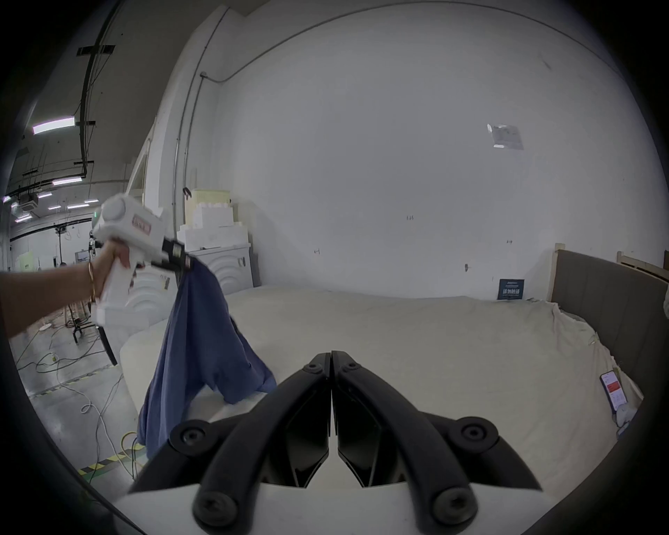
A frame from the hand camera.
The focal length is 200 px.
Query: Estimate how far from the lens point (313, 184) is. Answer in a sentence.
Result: The camera is 133 cm from point (313, 184).
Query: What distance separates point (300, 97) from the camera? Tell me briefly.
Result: Close to 123 cm.
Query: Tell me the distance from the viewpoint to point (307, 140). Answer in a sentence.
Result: It's roughly 128 cm from the lens.
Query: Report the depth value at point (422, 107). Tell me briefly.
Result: Roughly 89 cm.
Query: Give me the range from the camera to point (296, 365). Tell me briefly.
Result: Roughly 54 cm.
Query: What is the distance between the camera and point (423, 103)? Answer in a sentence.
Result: I'd estimate 88 cm.
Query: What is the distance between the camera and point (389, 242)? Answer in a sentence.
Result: The depth is 117 cm.
